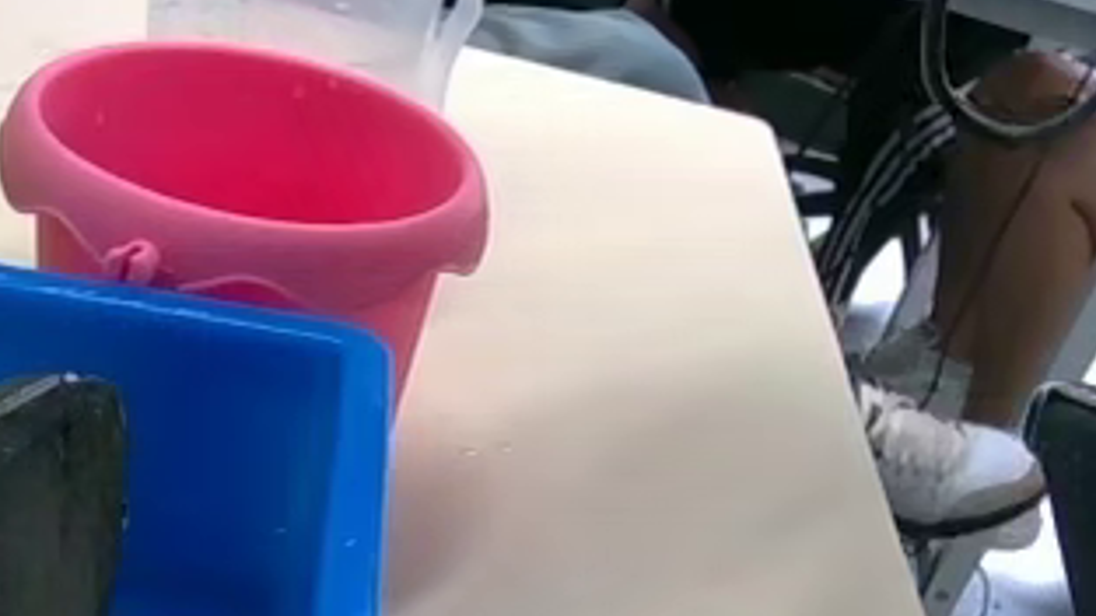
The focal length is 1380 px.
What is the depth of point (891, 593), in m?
0.40
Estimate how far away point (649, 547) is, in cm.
38.8
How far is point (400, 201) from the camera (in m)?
0.37
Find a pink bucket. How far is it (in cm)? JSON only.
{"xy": [194, 166], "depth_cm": 37.6}
